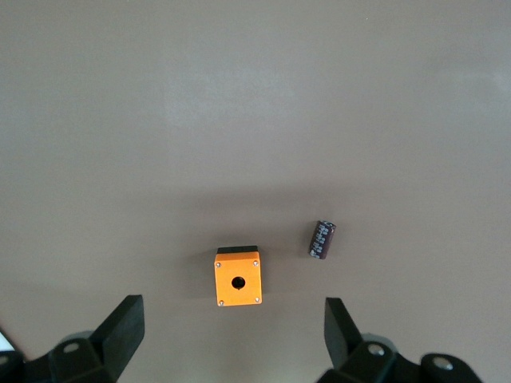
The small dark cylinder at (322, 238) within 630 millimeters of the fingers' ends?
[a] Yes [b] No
[a]
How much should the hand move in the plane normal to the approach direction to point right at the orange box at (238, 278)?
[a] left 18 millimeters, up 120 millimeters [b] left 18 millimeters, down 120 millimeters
[b]
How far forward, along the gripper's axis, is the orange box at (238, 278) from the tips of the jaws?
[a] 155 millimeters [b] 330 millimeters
[b]
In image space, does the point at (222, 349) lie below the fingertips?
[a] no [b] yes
[b]
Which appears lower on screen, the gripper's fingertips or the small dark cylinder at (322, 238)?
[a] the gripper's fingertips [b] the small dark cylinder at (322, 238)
[a]
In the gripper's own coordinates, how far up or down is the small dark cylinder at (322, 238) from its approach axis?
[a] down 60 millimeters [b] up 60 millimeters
[a]
